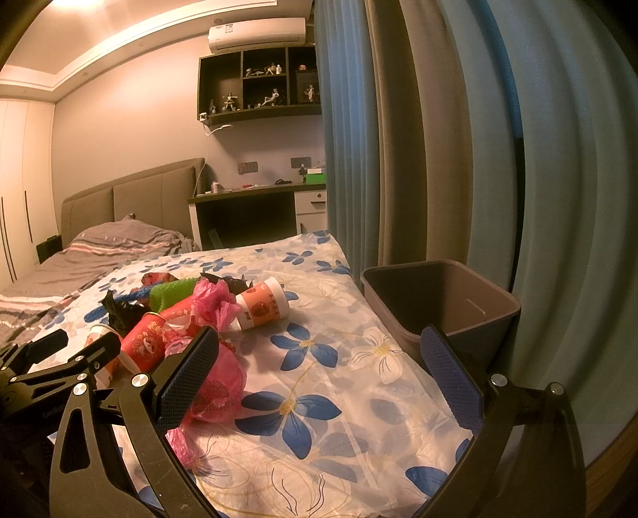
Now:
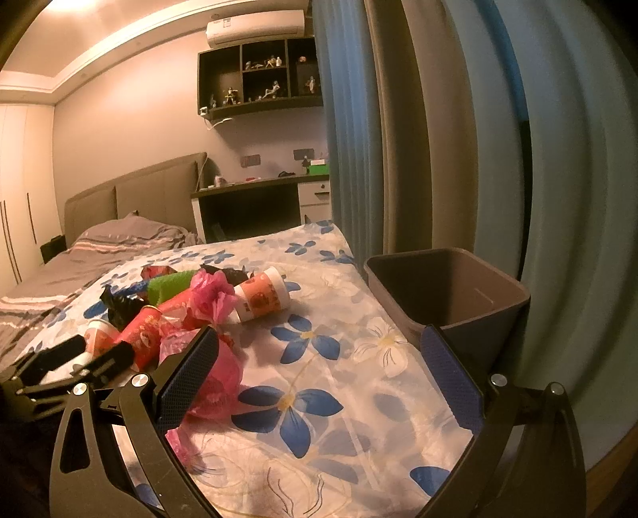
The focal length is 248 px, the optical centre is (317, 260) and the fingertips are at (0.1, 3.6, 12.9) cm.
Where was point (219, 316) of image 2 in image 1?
[223, 324]
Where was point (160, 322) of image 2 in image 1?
[163, 329]
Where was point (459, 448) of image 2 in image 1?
[451, 450]
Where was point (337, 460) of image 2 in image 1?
[337, 461]
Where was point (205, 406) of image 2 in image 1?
[210, 410]
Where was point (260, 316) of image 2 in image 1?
[261, 324]
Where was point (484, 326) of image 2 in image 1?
[476, 336]
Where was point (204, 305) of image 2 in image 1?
[207, 314]
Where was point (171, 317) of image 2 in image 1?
[176, 325]
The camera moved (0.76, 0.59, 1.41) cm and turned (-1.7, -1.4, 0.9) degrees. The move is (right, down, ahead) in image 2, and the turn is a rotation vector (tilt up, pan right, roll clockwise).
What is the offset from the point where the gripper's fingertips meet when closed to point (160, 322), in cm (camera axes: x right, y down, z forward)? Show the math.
In image 1: (163, 329)
Lens distortion: too large to triangulate
Depth ≈ 25.6 cm
Right of the camera ≈ -19.7 cm
Down from the camera ≈ 7.8 cm
From the fingertips = (right, down, depth) - fingertips = (-19.7, 7.8, 25.6) - (0.1, 3.6, 12.9) = (-19.8, 4.2, 12.7) cm
Would closing now pinch that exact spot? no
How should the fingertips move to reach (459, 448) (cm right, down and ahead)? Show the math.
In image 1: (451, 450)
Lens distortion: too large to triangulate
Depth ≈ 14.0 cm
Right of the camera ≈ 12.3 cm
Down from the camera ≈ 16.4 cm
From the fingertips = (right, down, depth) - fingertips = (12.3, 16.4, 14.0) - (0.1, 3.6, 12.9) = (12.2, 12.8, 1.1) cm
Would closing now pinch that exact spot? no
